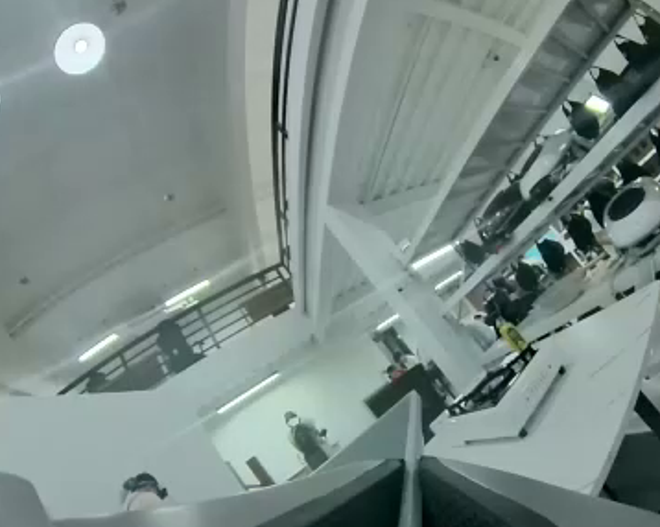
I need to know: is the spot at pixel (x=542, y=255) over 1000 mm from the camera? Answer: Yes.
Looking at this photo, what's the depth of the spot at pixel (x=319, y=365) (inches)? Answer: 184.1 in.
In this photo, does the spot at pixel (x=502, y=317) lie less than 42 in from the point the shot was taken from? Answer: No.
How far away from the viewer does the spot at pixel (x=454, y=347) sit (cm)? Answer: 164.8 cm.
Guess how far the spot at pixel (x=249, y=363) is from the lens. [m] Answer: 4.106 m.
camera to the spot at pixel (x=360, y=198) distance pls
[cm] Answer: 296.4 cm.
